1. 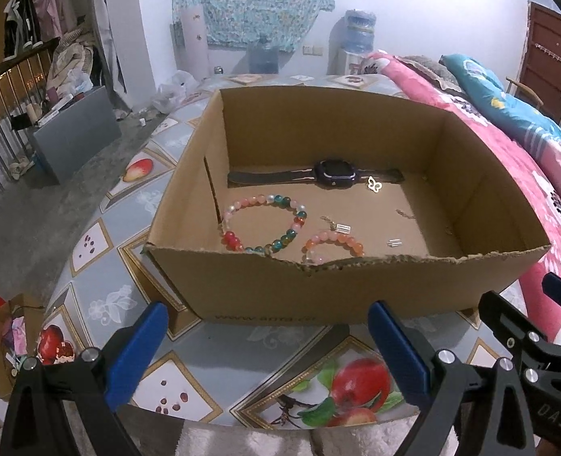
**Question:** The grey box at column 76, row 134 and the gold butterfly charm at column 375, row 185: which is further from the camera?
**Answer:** the grey box

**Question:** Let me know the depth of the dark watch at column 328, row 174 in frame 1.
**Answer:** 0.279 m

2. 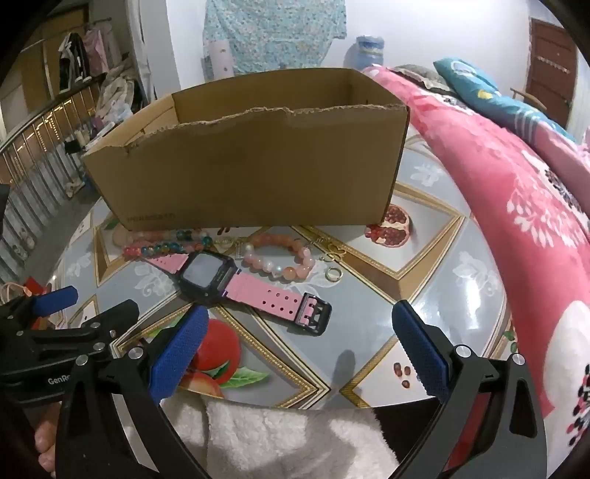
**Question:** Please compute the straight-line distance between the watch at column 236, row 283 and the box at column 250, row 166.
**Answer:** 0.090 m

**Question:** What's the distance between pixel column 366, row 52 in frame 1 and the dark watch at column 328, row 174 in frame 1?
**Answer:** 1.927 m

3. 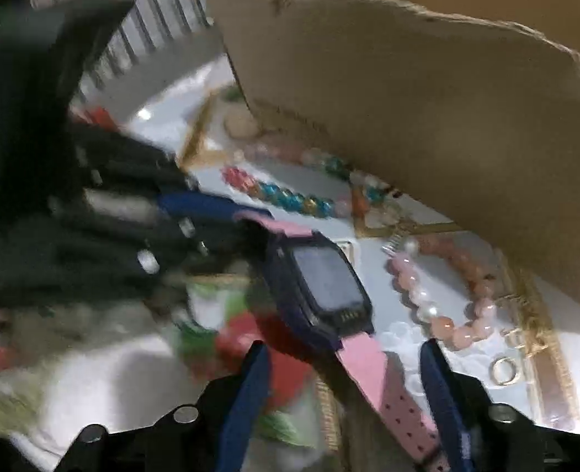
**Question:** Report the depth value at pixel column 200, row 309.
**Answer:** 0.173 m

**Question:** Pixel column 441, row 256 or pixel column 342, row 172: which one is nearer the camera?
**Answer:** pixel column 441, row 256

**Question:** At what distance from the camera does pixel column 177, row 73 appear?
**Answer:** 1.590 m

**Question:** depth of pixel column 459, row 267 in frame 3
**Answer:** 0.154 m

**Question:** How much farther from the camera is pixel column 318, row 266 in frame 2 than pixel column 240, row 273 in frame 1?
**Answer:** 0.060 m

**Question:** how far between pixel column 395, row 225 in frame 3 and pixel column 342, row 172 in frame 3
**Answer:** 0.054 m

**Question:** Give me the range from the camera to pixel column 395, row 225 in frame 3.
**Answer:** 0.180 m

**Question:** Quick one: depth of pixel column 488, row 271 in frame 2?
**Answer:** 0.146 m

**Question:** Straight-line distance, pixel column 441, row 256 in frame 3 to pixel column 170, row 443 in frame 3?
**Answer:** 0.148 m

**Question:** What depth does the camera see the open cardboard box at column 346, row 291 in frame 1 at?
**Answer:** 0.131 m

